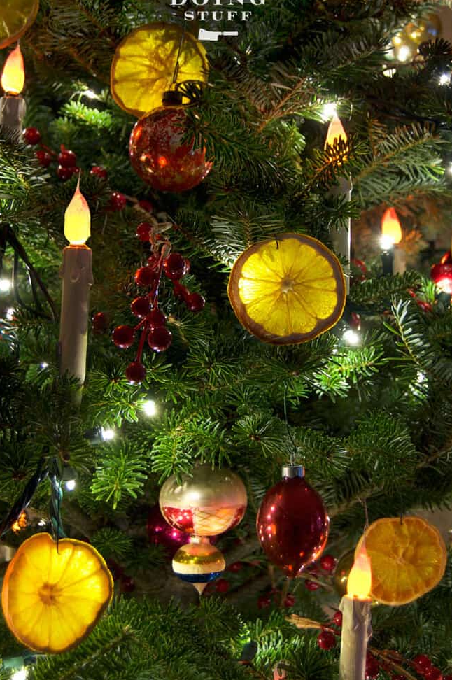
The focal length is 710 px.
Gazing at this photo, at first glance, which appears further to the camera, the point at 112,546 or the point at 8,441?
the point at 112,546

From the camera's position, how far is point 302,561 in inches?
25.2

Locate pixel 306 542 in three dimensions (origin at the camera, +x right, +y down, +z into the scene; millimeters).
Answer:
(71, 180, 636)

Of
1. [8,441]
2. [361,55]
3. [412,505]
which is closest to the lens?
[8,441]

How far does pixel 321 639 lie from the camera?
29.9 inches

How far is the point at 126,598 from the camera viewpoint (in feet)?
2.82

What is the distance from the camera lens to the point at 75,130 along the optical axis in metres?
0.89

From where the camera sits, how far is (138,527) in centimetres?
91

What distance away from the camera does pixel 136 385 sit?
0.66 meters

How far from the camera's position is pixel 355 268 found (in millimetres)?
939

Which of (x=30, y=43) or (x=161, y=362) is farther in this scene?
(x=30, y=43)

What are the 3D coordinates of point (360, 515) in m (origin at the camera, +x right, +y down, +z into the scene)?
(0.17, 0.22, 0.89)

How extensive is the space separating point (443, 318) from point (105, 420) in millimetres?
372

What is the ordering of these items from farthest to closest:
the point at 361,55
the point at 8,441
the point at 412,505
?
the point at 412,505, the point at 361,55, the point at 8,441

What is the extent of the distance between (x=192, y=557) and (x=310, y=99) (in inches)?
19.1

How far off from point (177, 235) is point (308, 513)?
294mm

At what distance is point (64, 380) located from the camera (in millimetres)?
594

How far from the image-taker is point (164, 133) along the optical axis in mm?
631

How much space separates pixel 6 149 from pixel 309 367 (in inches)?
14.0

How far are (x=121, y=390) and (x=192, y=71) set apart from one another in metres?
0.32

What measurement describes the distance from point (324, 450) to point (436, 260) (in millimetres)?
977

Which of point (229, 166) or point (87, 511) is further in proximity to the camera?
point (87, 511)

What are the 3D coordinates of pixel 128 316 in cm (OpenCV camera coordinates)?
(-10, -2, 73)
